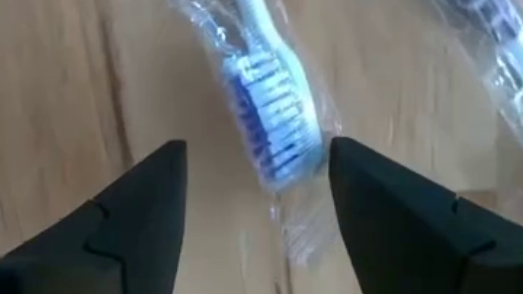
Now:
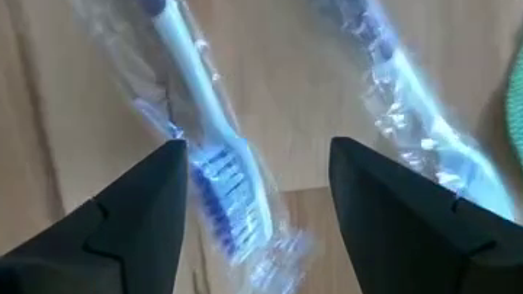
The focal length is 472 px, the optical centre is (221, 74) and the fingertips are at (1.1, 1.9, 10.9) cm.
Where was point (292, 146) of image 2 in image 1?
[394, 137]
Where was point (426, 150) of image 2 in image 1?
out of view
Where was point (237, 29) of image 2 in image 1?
[331, 7]
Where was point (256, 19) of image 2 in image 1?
out of view
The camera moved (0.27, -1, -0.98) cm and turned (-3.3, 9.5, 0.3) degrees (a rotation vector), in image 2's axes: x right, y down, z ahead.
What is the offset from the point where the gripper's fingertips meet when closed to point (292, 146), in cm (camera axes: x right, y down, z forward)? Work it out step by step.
Match in image 1: (394, 137)
Lens distortion: small
Corrected for the turn = (394, 137) rotated by (3.3, -9.5, -0.3) degrees = (309, 107)
Disparity in y = 107 - 146 = -39 px
Pixels from centre = 107 - 74 = 33 px
Depth = (focal length × move down - pixels from centre × move ahead) / disparity = (472 × (-1) - 33 × (-0.98)) / (-39) = (-472 - (-32.34)) / (-39) = -439.66 / (-39) = 11.3 cm
Right of the camera = (x - centre x) × depth / focal length = (292 - 221) × 11.3 / 472 = 1.7 cm
Down from the camera = (y - centre y) × depth / focal length = (146 - 74) × 11.3 / 472 = 1.7 cm
Offset = (right, down, depth) - fingertips = (1.7, 1.7, 11.3) - (1.1, 1.9, 10.9) = (0.6, -0.2, 0.4) cm
Between the fingers? yes
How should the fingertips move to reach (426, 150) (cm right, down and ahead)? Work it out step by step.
Match in image 1: out of view, so can't triangulate
Estimated depth ≈ 12.0 cm
Right of the camera = (x - centre x) × depth / focal length = (426 - 221) × 12.0 / 472 = 5.2 cm
Down from the camera = (y - centre y) × depth / focal length = (150 - 74) × 12.0 / 472 = 1.9 cm
Offset = (right, down, depth) - fingertips = (5.2, 1.9, 12.0) - (1.1, 1.9, 10.9) = (4.1, 0.0, 1.1) cm
Between the fingers? maybe
